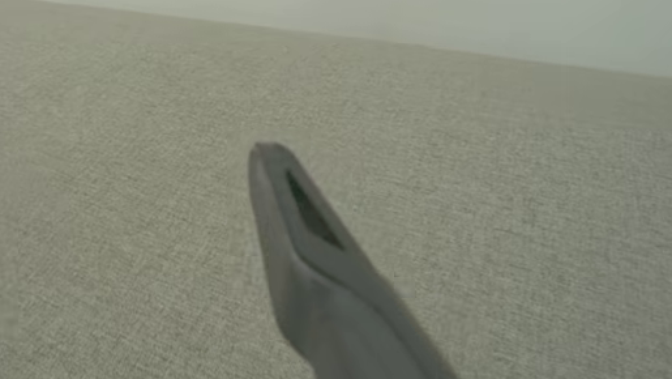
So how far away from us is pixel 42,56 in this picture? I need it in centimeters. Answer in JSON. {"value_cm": 38.2}
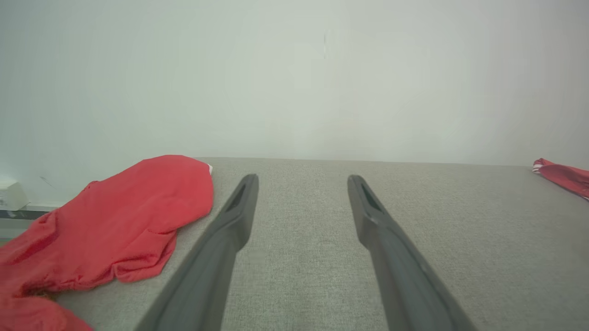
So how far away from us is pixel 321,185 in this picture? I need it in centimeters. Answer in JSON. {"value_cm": 37.1}
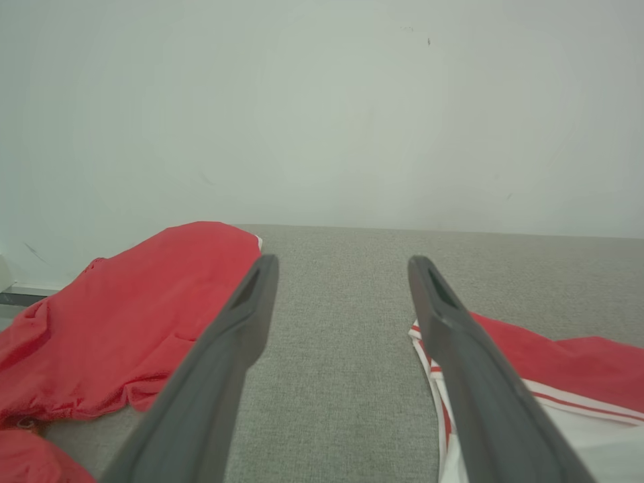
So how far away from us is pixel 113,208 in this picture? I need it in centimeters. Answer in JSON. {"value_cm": 69.3}
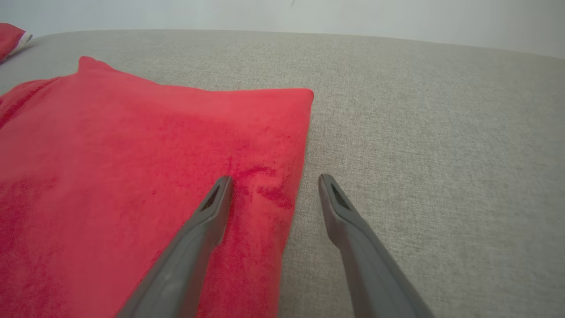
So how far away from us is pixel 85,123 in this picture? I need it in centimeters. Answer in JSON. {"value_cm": 13.2}
